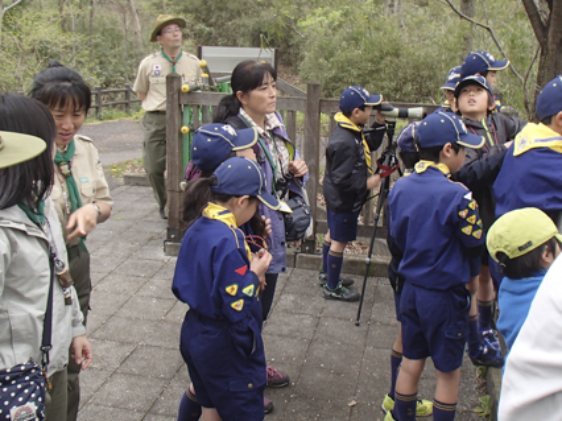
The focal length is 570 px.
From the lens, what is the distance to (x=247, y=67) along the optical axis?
3.53 meters

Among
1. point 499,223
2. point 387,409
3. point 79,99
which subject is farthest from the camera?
point 387,409

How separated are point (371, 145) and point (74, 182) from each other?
2454mm

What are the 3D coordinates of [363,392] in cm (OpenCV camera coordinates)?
(53, 116, 365)

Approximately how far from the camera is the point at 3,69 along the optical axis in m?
14.4

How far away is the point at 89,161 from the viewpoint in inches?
121

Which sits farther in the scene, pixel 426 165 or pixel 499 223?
pixel 426 165

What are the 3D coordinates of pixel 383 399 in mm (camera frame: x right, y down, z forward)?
(642, 1179, 3589)

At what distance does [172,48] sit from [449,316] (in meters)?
4.55

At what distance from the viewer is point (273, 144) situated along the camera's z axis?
3.76m

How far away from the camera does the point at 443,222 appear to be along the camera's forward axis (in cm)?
274

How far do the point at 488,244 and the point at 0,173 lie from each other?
1838 mm

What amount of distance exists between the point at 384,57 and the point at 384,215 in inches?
265

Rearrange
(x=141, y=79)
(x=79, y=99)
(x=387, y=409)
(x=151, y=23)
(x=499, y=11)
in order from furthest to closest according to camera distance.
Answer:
(x=151, y=23), (x=499, y=11), (x=141, y=79), (x=387, y=409), (x=79, y=99)

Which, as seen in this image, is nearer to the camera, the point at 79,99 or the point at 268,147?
the point at 79,99

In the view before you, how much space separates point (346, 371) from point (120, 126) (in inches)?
549

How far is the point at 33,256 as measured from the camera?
2081 mm

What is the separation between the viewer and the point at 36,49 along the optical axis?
50.8ft

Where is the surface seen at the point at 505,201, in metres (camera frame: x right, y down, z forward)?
(1.21, -0.05, 3.02)

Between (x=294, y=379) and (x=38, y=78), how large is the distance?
239 cm

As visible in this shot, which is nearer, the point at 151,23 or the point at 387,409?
the point at 387,409

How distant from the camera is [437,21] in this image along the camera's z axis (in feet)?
44.3

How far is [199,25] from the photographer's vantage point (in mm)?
26482
